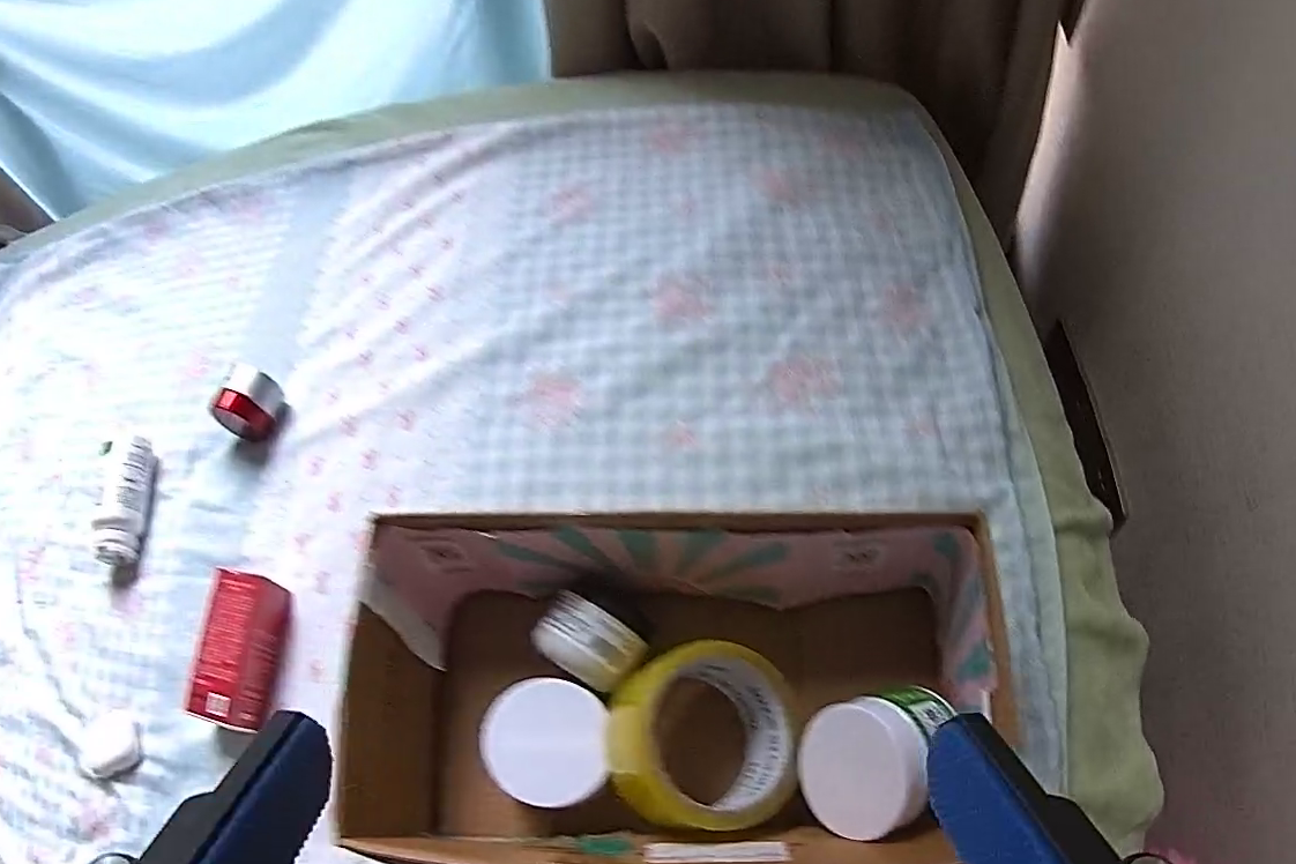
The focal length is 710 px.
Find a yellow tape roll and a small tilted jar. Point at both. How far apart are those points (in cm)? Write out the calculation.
Yellow tape roll: pixel (701, 734), depth ≈ 36.5 cm
Small tilted jar: pixel (590, 633), depth ≈ 37.3 cm
Offset across the image ≈ 8.0 cm
Depth offset = 37.3 - 36.5 = 0.8 cm
Total distance = √(offset across the image² + depth offset²) = √(8.0² + 0.8²) = 8.0 cm
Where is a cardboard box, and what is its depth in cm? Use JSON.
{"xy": [394, 657], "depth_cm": 36.1}
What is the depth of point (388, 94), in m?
0.834
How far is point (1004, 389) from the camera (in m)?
0.410
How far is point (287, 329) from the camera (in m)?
0.585
